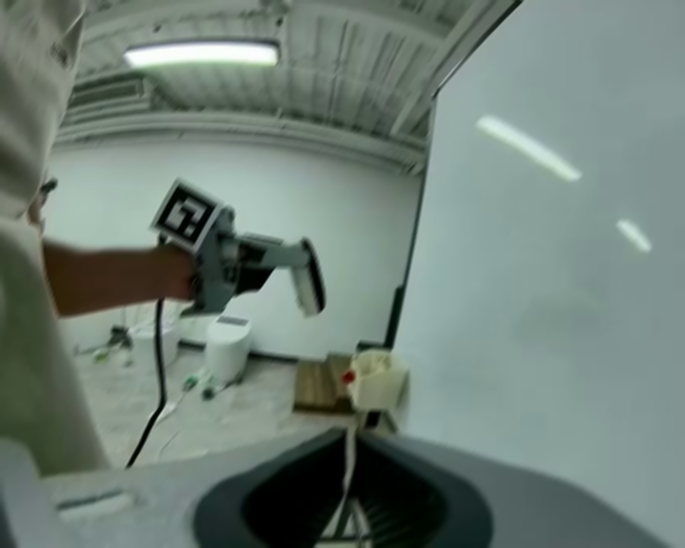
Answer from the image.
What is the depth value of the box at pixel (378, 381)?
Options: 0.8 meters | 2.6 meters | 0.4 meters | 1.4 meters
0.4 meters
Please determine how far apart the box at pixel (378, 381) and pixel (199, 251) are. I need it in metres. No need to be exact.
0.4 meters
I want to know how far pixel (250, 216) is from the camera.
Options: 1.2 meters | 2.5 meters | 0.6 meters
2.5 meters
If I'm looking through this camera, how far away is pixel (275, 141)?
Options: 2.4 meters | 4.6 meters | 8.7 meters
2.4 meters
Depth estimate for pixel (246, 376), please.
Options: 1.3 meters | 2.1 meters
2.1 meters
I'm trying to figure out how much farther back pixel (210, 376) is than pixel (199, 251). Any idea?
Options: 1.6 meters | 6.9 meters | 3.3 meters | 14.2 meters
1.6 meters
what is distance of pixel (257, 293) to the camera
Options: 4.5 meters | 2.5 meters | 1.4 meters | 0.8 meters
2.5 meters
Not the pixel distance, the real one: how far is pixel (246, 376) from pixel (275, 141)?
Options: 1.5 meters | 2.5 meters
2.5 meters
